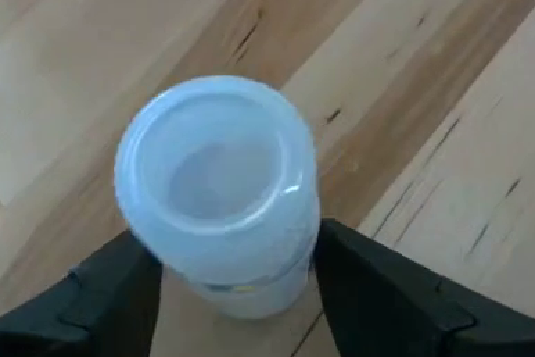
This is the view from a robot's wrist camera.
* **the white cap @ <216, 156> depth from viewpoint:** 9 centimetres.
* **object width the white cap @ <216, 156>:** 4 centimetres.
